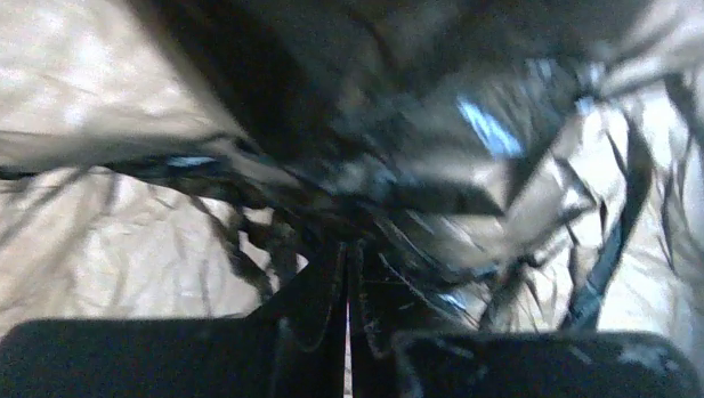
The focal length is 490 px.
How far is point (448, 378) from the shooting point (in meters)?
0.032

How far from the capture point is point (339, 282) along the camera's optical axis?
10.1 cm

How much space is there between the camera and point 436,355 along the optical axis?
1.30 inches

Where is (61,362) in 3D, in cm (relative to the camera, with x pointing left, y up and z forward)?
(1.9, -1.1, 3.3)

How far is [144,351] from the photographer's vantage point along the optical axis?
33 mm

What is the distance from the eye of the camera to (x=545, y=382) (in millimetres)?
32

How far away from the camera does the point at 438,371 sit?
0.032 meters

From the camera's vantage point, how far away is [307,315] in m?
0.083

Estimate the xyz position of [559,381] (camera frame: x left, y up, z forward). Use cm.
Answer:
(-1.3, -1.2, 3.2)

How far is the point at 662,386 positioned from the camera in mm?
32

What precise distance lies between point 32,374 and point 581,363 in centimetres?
3.6

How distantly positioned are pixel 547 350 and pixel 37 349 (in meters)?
0.034
